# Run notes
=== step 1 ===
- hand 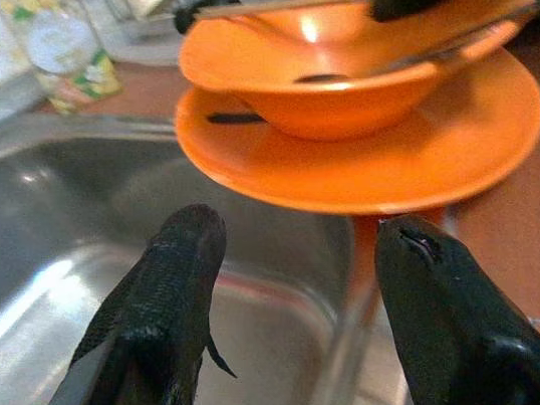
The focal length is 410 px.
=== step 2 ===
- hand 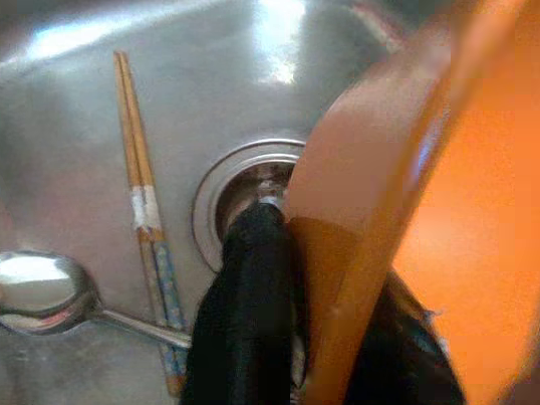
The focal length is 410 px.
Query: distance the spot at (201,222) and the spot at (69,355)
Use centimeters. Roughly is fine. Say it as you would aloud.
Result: nine centimetres
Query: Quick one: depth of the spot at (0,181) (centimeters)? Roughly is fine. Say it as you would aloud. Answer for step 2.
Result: twenty-two centimetres
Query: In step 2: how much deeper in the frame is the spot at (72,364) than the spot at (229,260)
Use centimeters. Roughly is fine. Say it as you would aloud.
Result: twelve centimetres
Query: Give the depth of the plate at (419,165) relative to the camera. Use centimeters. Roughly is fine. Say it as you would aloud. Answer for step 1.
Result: twenty centimetres
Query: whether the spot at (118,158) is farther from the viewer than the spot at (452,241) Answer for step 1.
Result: yes
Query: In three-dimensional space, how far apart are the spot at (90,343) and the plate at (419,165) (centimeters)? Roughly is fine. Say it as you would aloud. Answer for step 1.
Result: eighteen centimetres
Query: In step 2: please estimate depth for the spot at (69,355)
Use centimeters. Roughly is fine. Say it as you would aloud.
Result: nineteen centimetres
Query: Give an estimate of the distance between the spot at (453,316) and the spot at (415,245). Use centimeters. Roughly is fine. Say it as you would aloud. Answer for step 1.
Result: two centimetres
